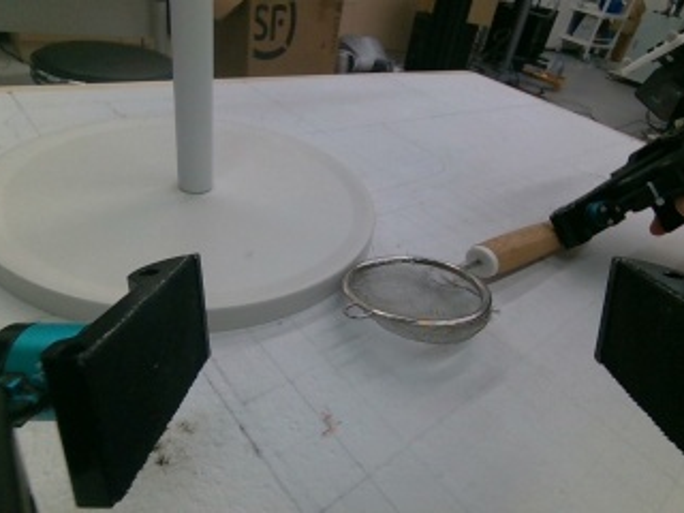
In this image, the depth of the spot at pixel [75, 300] is roughly 0.187 m.
The range from the camera to the spot at pixel [103, 174] is 0.264 m.
The estimated distance from the spot at pixel [238, 296] to the spot at pixel [311, 39] is 1.924 m.
Out of the spot at pixel [591, 103] and the spot at pixel [238, 296], the one further from the camera is the spot at pixel [591, 103].
The camera depth at the spot at pixel [482, 229] is 0.310 m.
Seen from the camera, the spot at pixel [210, 86] lies at a depth of 0.236 m.
The depth of the spot at pixel [311, 39] is 1.899 m.
